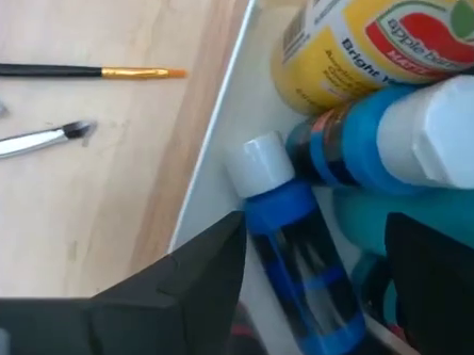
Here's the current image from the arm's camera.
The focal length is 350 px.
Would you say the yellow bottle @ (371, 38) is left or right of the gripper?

right

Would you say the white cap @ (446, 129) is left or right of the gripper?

right

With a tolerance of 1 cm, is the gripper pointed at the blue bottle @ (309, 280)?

Nope

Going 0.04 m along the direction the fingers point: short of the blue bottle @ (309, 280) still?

Nope

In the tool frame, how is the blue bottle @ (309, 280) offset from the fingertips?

Left 0.2 cm, down 2.9 cm, forward 2.0 cm

